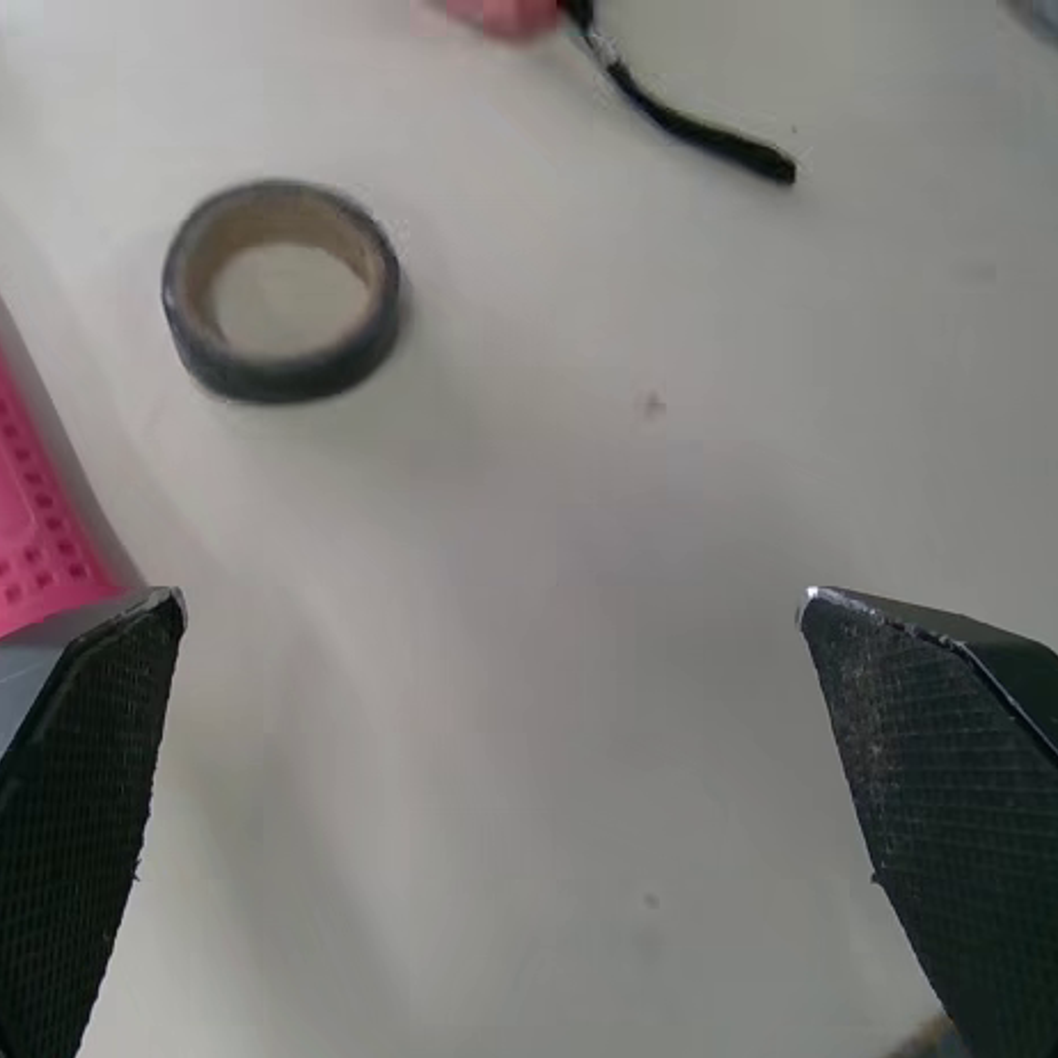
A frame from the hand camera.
[request] How wide must the gripper open to fit around the dark tape roll? Answer in mm.
[reply] About 40mm
[request] How far back from the lens is the dark tape roll? Answer in mm.
[reply] About 165mm
